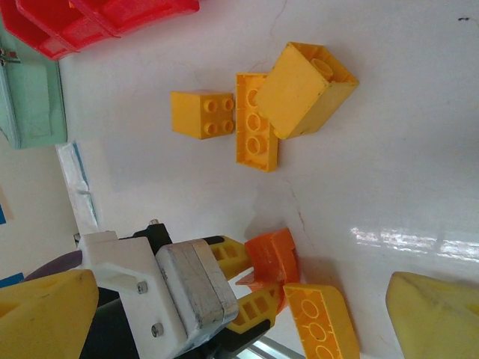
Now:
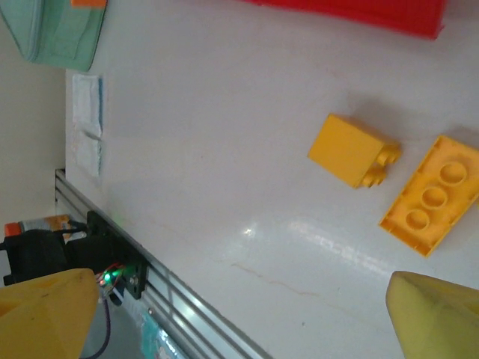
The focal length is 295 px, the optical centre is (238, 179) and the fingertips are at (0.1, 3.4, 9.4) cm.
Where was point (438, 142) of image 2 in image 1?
[238, 79]
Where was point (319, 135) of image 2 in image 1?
[172, 111]
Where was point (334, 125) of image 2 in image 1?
[175, 98]
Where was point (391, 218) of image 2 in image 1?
[240, 152]
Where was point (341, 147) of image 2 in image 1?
[183, 112]
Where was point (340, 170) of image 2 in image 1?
[189, 130]
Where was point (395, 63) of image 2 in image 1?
[208, 37]
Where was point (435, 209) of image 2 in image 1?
[255, 130]
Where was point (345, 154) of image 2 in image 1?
[187, 116]
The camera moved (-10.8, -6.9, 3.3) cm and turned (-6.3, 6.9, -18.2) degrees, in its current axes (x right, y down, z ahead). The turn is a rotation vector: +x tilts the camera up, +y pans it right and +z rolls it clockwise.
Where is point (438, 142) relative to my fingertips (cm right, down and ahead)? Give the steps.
Match in image 1: (238, 79)
Lens distortion: small
With the camera's turn undone = (238, 79) rotated by (6.3, -6.9, 18.2) degrees = (240, 41)
Disparity in x = 240 - 438 = -198 px
Pixels from centre = 240 - 238 = 2 px
Depth = (focal length * move right - pixels from centre * move ahead) / disparity = (295 * (-10.8) - 2 * 3.3) / (-198) = (-3186 - 6.6) / (-198) = -3192.6 / (-198) = 16.1 cm
Right of the camera = (x - centre x) * depth / focal length = (438 - 238) * 16.1 / 295 = 10.9 cm
Down from the camera = (y - centre y) * depth / focal length = (142 - 179) * 16.1 / 295 = -2.0 cm
From the fingertips = (right, down, depth) - fingertips = (10.9, -2.0, 16.1) - (0.1, 3.4, 9.4) = (10.8, -5.4, 6.7) cm
Between the fingers? no
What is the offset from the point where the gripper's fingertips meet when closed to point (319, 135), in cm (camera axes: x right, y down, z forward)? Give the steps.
Match in image 1: (172, 111)
Lens distortion: small
With the camera's turn undone = (172, 111) rotated by (6.3, -6.9, 18.2) degrees = (163, 49)
Disparity in x = 163 - 319 = -156 px
Pixels from centre = 163 - 238 = -75 px
Depth = (focal length * move right - pixels from centre * move ahead) / disparity = (295 * (-10.8) - (-75) * 3.3) / (-156) = (-3186 - (-247.5)) / (-156) = -2938.5 / (-156) = 18.8 cm
Right of the camera = (x - centre x) * depth / focal length = (319 - 238) * 18.8 / 295 = 5.2 cm
Down from the camera = (y - centre y) * depth / focal length = (135 - 179) * 18.8 / 295 = -2.8 cm
From the fingertips = (right, down, depth) - fingertips = (5.2, -2.8, 18.8) - (0.1, 3.4, 9.4) = (5.1, -6.2, 9.4) cm
Between the fingers? no
